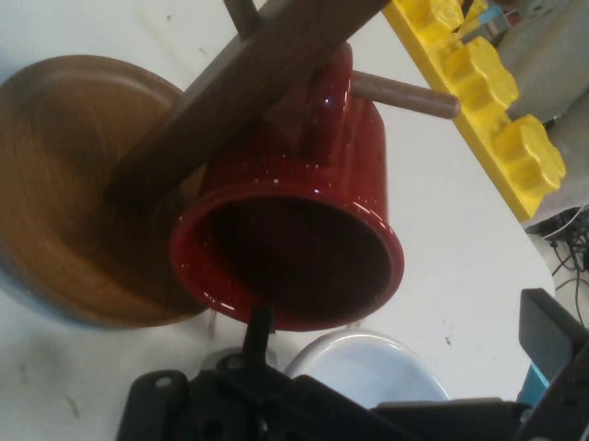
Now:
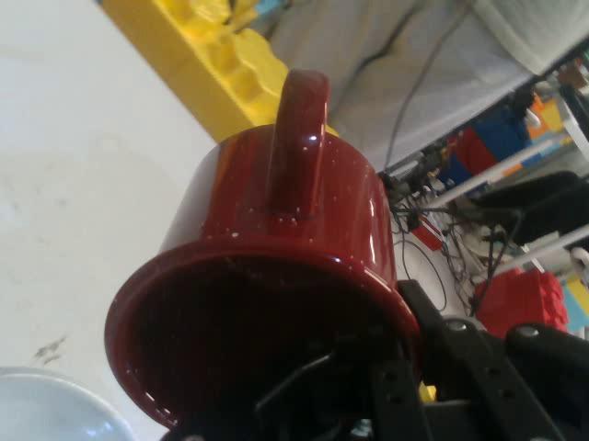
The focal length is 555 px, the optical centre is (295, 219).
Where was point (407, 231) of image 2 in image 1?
[582, 268]
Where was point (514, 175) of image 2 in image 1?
out of view
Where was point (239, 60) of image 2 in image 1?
[472, 66]
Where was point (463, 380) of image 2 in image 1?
on the gripper
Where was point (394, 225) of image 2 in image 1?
[569, 261]
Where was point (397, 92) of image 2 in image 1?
out of view
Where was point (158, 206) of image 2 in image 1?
[427, 203]
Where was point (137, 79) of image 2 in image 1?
[407, 77]
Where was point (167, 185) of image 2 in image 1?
[433, 184]
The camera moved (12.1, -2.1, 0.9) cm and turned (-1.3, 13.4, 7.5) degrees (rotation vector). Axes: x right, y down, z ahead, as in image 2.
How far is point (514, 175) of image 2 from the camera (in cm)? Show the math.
Same point in image 1: out of view, so can't triangulate
Estimated depth ≈ 320.6 cm
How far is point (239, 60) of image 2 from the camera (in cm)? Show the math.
Same point in image 1: (472, 66)
Lens distortion: small
Without the rotation = (472, 66) rotated by (1.3, -13.4, -7.5) degrees = (316, 46)
Parallax in x = 316 − 239 = 77 px
Pixels from centre = 316 − 295 = 21 px
Depth = (focal length × move right − pixels from centre × move ahead) / parallax = (555 × 12.1 − 21 × 0.9) / 77 = (6715.5 − 18.9) / 77 = 6696.6 / 77 = 87.0 cm
